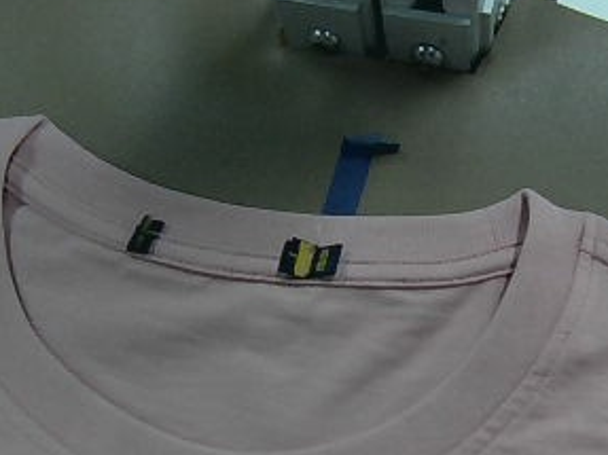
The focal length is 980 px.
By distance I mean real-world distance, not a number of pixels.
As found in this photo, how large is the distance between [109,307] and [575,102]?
0.151m

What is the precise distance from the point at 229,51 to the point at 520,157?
0.331 ft

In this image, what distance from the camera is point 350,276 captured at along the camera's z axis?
0.911 feet

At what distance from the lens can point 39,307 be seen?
28.9 centimetres

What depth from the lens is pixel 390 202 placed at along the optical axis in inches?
11.39

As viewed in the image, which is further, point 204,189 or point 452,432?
point 204,189

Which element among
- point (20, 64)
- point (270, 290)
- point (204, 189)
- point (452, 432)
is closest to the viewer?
point (452, 432)

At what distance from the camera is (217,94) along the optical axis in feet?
1.049

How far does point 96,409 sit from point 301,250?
0.071 meters

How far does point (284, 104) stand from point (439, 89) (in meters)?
0.048

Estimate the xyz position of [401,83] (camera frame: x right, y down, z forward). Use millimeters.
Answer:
(30, -44, 309)

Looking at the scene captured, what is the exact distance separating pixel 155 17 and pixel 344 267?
0.117 m

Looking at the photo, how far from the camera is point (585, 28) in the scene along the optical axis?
310mm

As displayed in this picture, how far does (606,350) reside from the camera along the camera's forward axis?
0.254m

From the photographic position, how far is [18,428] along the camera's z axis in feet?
0.884

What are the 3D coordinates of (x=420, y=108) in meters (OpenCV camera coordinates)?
(0.036, -0.036, 0.304)

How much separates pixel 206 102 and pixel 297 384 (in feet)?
0.335

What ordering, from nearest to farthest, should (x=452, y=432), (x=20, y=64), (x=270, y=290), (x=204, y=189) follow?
1. (x=452, y=432)
2. (x=270, y=290)
3. (x=204, y=189)
4. (x=20, y=64)

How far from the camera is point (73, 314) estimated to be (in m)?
0.286

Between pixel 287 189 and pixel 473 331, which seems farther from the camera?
pixel 287 189

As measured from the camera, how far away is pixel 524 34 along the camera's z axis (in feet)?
1.016

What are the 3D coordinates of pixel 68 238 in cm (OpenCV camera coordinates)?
(-6.9, 0.4, 30.0)
